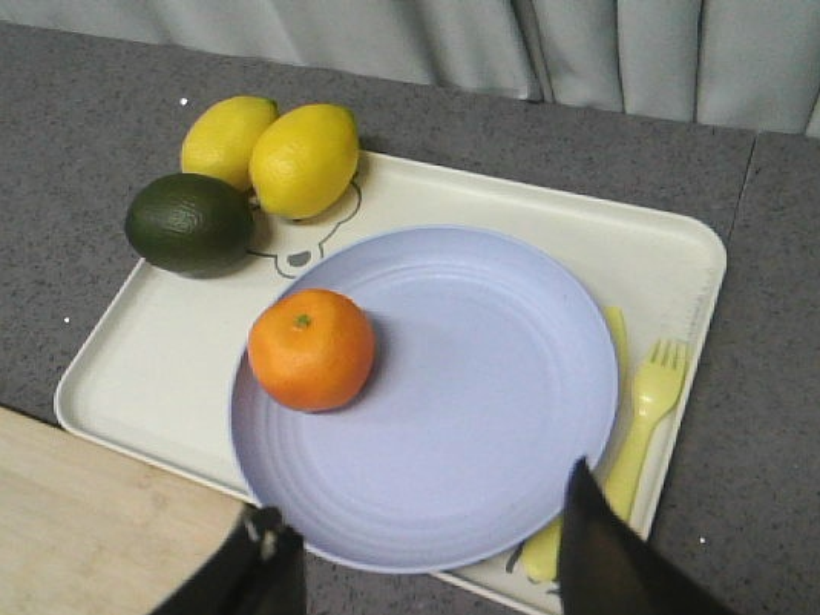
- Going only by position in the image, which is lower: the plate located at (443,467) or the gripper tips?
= The gripper tips.
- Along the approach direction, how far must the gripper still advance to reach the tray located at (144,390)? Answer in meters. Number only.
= 0.35
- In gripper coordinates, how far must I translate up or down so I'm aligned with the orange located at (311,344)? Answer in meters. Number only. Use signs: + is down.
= 0.07
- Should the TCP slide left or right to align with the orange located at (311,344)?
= left
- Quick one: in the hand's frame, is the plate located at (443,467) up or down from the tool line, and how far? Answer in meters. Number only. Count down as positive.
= 0.14
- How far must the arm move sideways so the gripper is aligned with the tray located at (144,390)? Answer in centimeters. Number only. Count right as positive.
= -18
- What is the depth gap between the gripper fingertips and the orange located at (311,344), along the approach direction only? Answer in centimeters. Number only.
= 29
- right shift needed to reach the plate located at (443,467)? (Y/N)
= Y.
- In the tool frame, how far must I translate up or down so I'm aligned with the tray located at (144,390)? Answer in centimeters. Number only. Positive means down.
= 13
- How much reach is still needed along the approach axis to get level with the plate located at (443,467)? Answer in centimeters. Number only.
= 28
